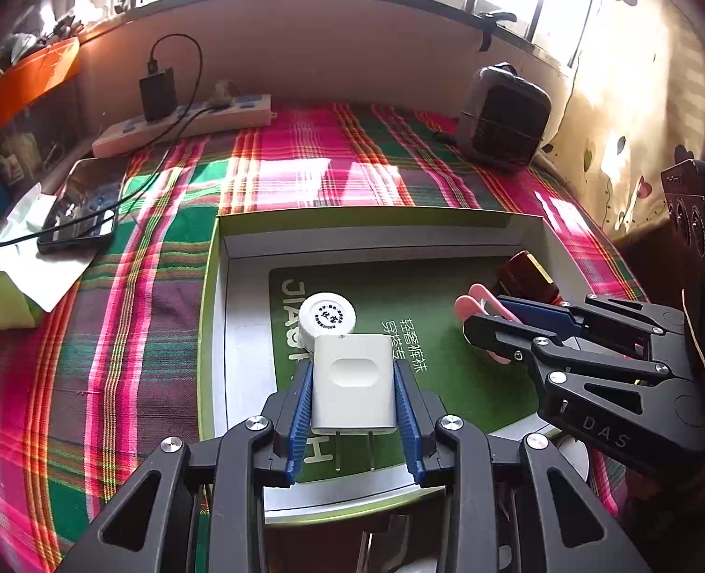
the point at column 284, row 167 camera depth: 25 centimetres
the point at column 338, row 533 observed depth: 9 centimetres
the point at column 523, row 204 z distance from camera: 29 centimetres
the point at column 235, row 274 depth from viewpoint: 16 centimetres
